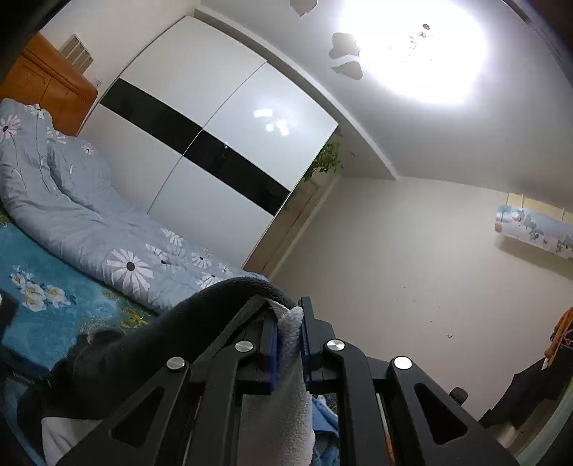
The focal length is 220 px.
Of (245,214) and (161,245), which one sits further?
(245,214)

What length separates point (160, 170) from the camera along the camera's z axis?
155.5 centimetres

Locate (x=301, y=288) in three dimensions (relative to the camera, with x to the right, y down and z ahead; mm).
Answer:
(231, 606, 3117)

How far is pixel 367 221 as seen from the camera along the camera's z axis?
2707mm

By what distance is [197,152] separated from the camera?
1643mm

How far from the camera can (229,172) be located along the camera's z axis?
1810mm

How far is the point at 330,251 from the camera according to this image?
9.901 ft

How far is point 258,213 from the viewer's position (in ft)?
6.694

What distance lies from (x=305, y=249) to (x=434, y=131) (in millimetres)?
2553

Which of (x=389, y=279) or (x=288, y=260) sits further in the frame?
(x=288, y=260)

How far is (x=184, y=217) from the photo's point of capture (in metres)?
1.768

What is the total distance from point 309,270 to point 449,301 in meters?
2.017

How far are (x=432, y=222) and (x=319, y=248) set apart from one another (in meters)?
1.704

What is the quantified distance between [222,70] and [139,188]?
128.6 cm

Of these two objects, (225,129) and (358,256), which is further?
(358,256)

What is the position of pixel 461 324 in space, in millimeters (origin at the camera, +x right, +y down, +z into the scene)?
(1408, 626, 1248)

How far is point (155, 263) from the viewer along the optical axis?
0.787m
